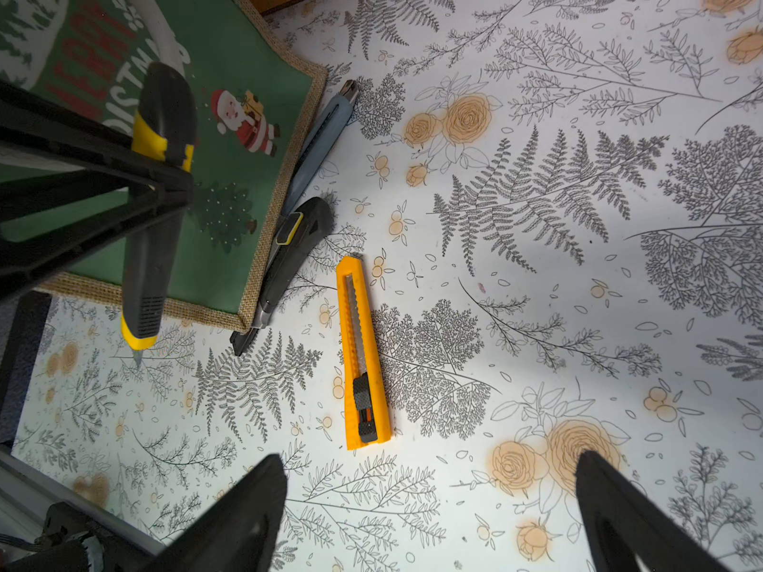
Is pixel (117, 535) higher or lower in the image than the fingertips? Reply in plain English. In the image, pixel (117, 535) appears lower than the fingertips.
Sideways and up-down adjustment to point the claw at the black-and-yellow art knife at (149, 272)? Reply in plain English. That's 137 millimetres left and 25 millimetres up.
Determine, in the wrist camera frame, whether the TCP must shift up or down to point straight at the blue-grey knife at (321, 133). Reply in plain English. Move up in the image.
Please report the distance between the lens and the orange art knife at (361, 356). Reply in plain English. Estimated at 250 millimetres.
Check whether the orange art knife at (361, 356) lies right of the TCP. no
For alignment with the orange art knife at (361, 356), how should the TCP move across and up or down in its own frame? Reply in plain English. It's 53 millimetres left and 68 millimetres down.
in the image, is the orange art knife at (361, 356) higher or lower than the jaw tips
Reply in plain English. In the image, the orange art knife at (361, 356) appears higher than the jaw tips.
